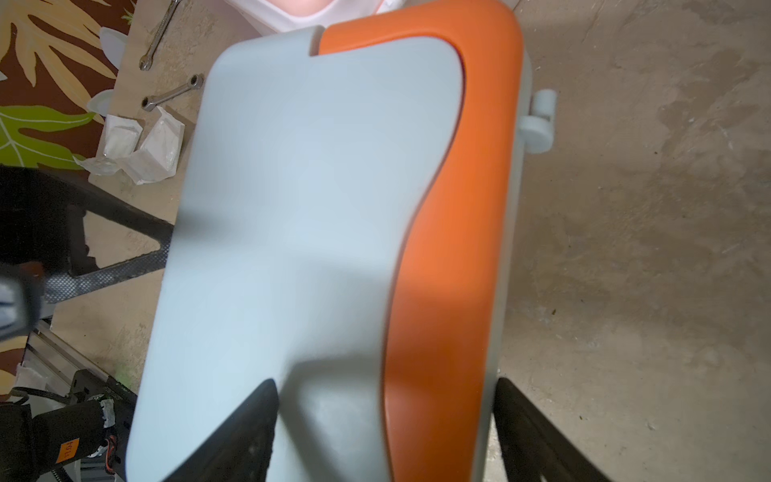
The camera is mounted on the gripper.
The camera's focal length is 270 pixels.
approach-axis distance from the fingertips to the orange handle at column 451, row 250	0.8 cm
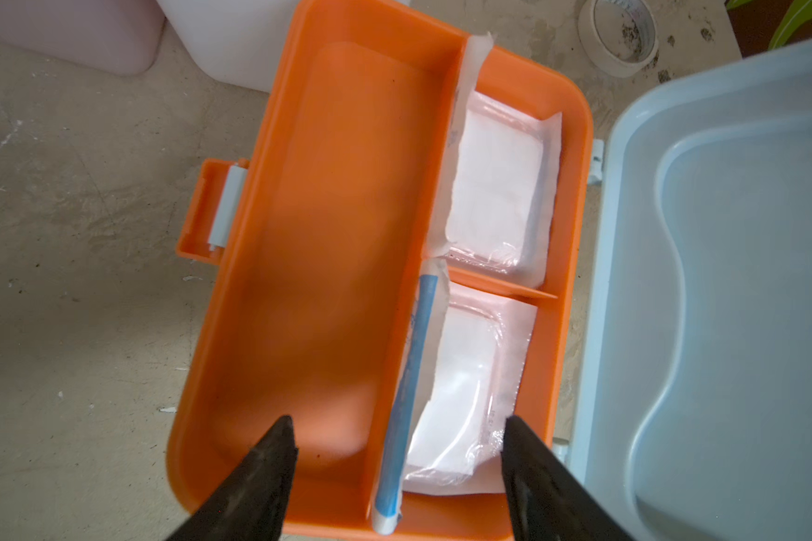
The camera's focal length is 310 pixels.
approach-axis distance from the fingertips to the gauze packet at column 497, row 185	10.9 cm
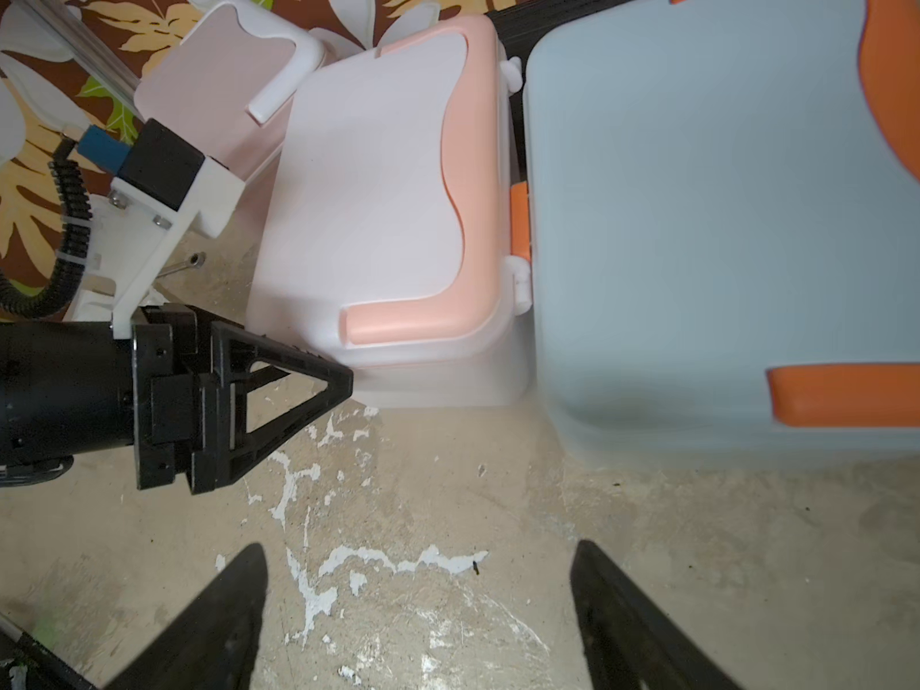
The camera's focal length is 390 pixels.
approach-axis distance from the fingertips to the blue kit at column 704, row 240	8.8 cm
